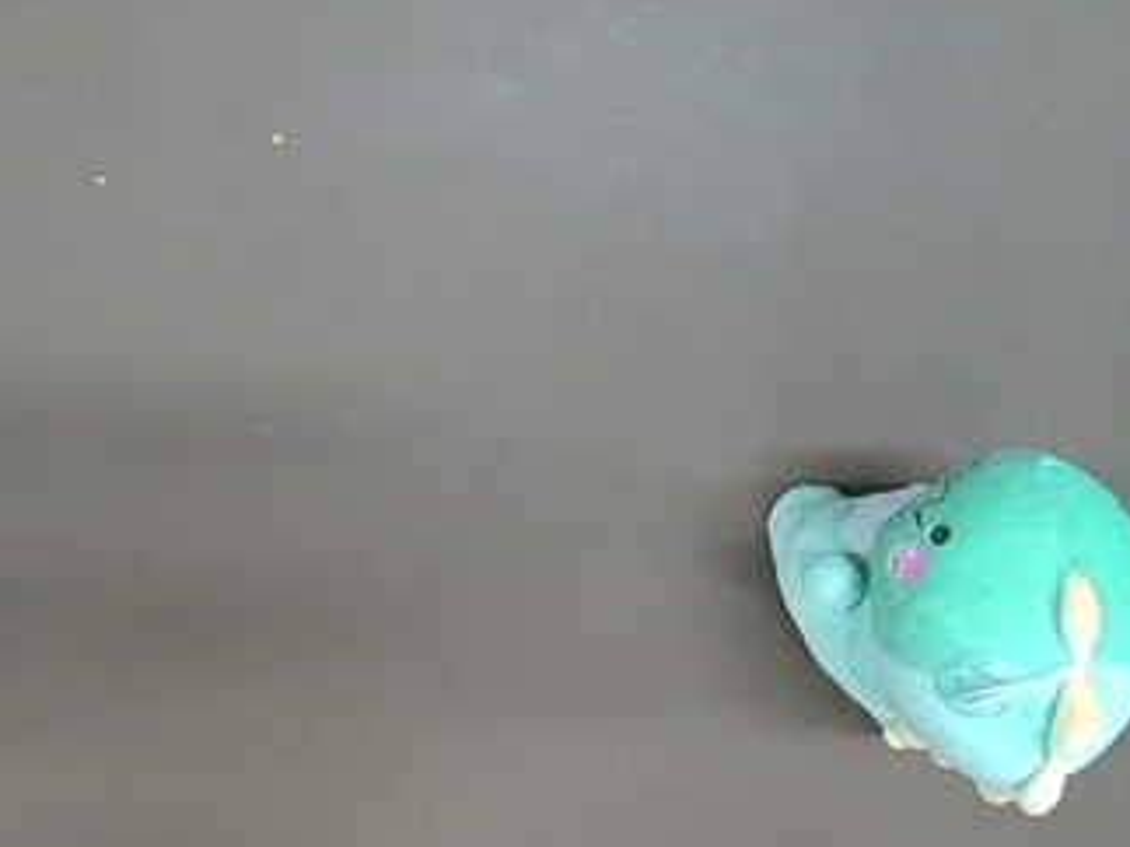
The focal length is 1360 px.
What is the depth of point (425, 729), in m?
0.669
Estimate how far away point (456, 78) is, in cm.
61.5
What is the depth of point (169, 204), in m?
0.626
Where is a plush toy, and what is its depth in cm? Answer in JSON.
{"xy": [988, 614], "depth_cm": 47.8}
